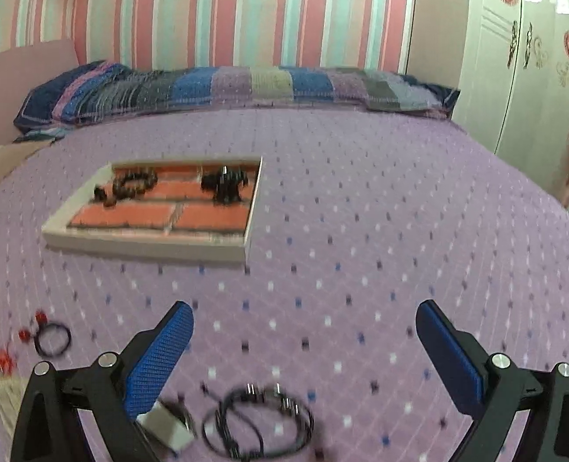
Question: Distance from camera to the point at (170, 423): does it exceed 9 cm? Write 1 for yes and 0 for no.
Answer: 1

Question: how far apart the point at (170, 423) and the point at (389, 66)
In centimetres, please. Roughly is fine. Digits only.
Answer: 196

Question: How far is the point at (502, 56) to the point at (405, 315)? In centimetres, please. Roughly is fine. Digits only.
Answer: 155

Question: What is the direct line distance between the point at (275, 12) and the point at (418, 157)? In centimetres, please. Roughly is fine. Digits only.
Answer: 134

